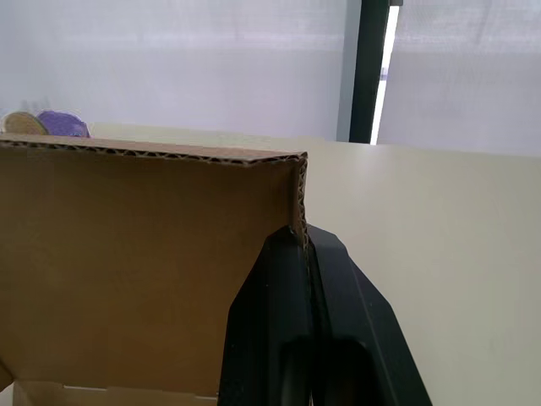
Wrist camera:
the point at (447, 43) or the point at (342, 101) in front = The point at (447, 43)
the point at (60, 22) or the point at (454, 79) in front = The point at (454, 79)
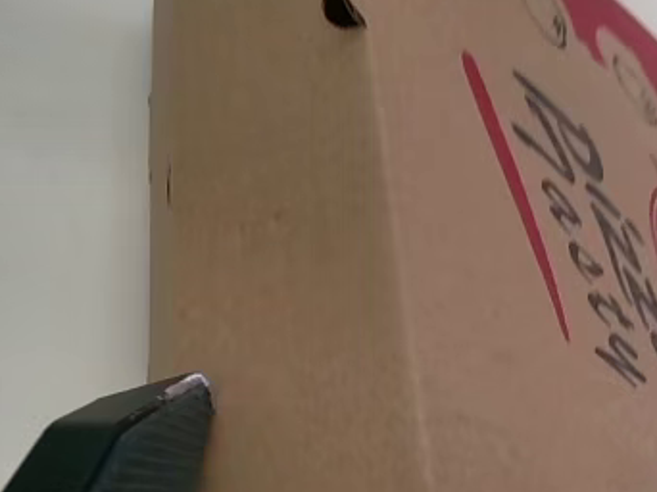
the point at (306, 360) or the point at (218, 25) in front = The point at (306, 360)
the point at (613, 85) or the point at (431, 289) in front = The point at (431, 289)
